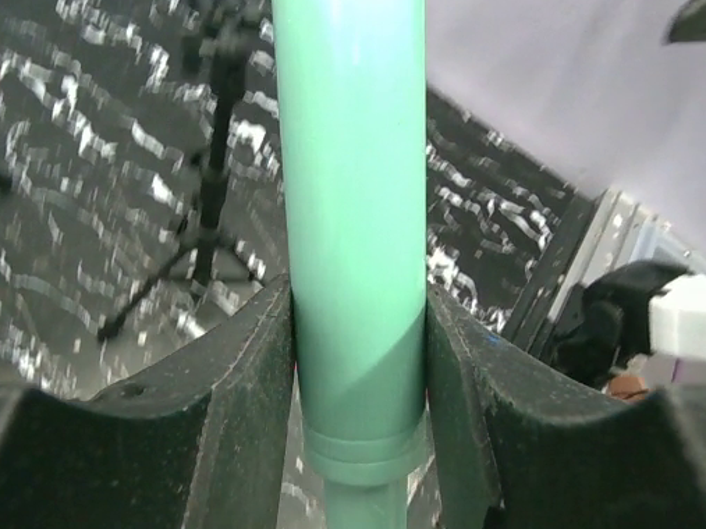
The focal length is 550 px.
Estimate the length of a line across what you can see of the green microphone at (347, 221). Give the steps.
Physical span ~ 3.1 cm
Opposite edges: (287, 221), (425, 221)
Span in pixels = 425 - 287 = 138 px
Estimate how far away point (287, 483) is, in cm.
42.5
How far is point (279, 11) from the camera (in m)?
0.114
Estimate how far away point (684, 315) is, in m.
0.429
